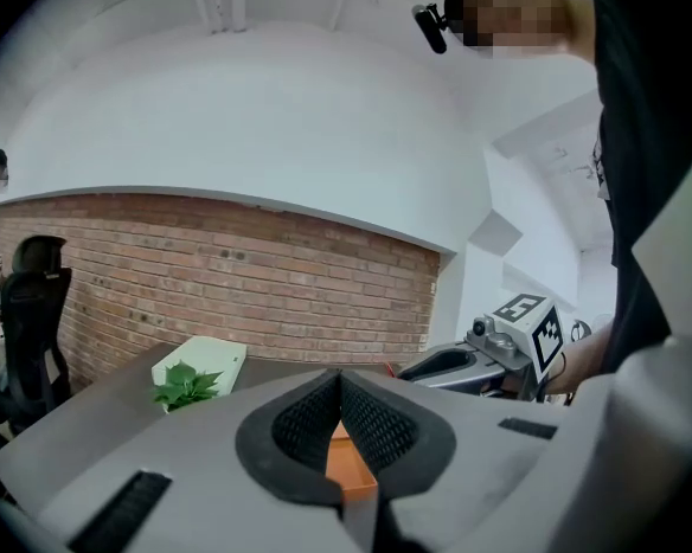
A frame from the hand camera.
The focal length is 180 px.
- Tell me how far into the scene the point at (356, 348) sits, measured from the camera.
- 87.7 centimeters
- What's the depth of the point at (331, 319) in this frame?
- 84.1 centimeters
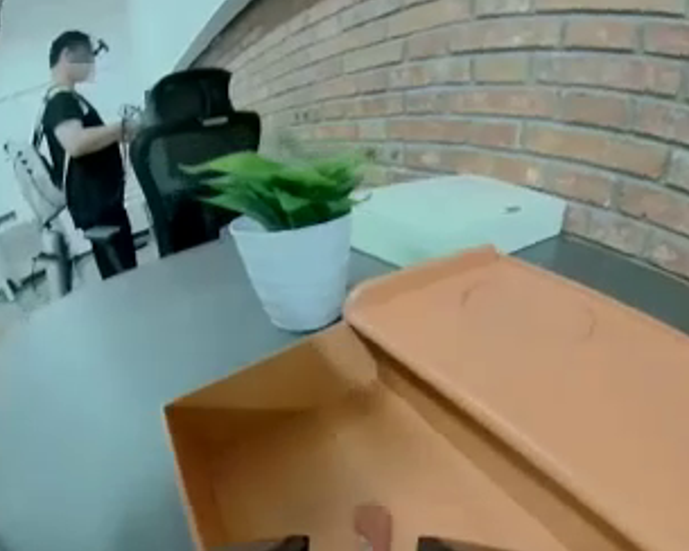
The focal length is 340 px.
- Tell me how far into the scene the point at (269, 360) sits, measured from the camera.
- 19.0 centimeters
- What's the depth of the point at (324, 204) in this frame?
- 28.6 centimeters
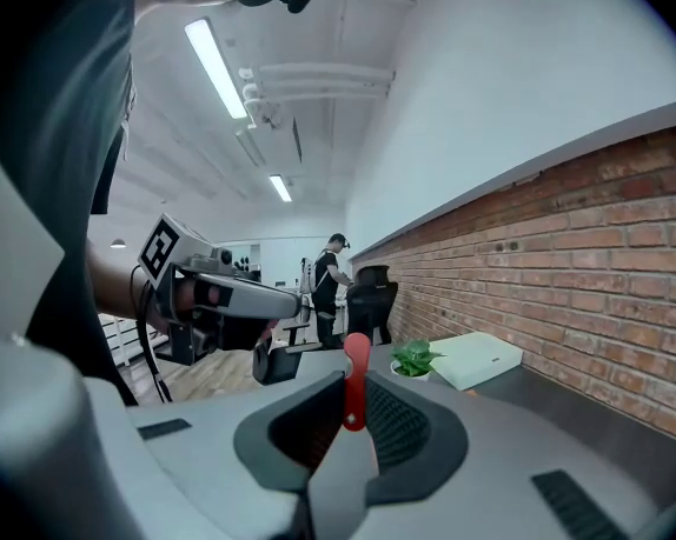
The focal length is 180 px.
- Tell me how far into the scene the point at (251, 377) sits, measured from the camera.
- 169.5 centimeters
- What's the depth of the point at (471, 346) in this frame?
- 53.9 centimeters
